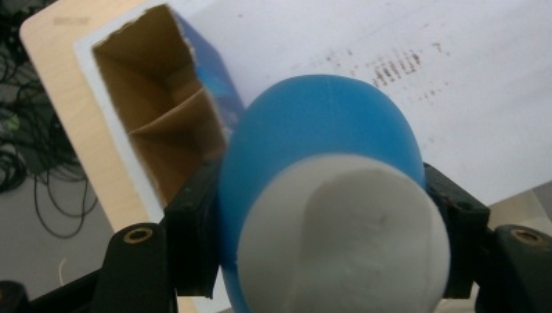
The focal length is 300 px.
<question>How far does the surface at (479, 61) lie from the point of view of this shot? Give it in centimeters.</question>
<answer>From the lens, the surface at (479, 61) is about 41.7 centimeters away.</answer>
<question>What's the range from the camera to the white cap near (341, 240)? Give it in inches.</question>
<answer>The estimated depth of the white cap near (341, 240) from the camera is 2.2 inches.</answer>
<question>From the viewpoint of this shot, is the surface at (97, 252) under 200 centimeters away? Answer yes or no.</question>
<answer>yes</answer>
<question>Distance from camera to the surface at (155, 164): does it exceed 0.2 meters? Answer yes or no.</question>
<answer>yes</answer>
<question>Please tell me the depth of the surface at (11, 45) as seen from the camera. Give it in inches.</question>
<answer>The camera is separated from the surface at (11, 45) by 48.1 inches.</answer>
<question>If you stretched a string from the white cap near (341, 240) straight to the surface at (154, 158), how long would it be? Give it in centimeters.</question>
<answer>The real-world distance between the white cap near (341, 240) and the surface at (154, 158) is approximately 32.0 centimeters.</answer>
